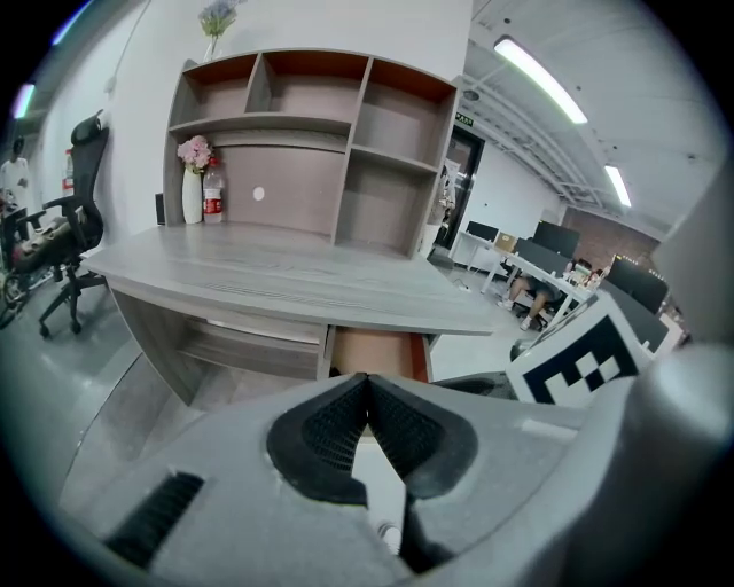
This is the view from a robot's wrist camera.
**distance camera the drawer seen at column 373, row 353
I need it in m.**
In this image, the depth of the drawer seen at column 373, row 353 is roughly 0.345 m.

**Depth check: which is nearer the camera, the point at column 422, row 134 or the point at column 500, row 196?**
Measured from the camera, the closer of the point at column 422, row 134 and the point at column 500, row 196 is the point at column 422, row 134.

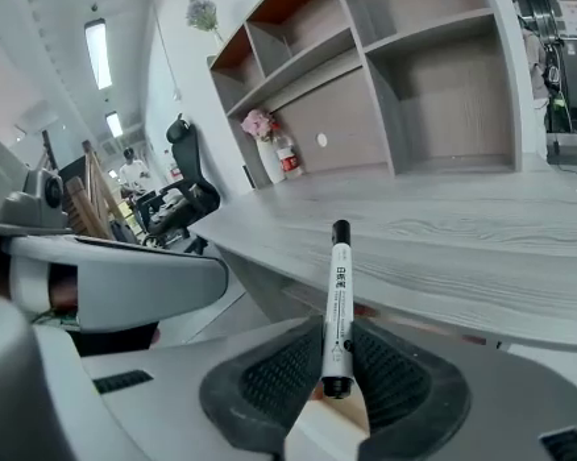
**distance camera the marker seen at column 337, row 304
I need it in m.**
In this image, the depth of the marker seen at column 337, row 304 is roughly 0.116 m.

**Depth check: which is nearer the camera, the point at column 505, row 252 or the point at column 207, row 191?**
Measured from the camera, the closer of the point at column 505, row 252 and the point at column 207, row 191 is the point at column 505, row 252.

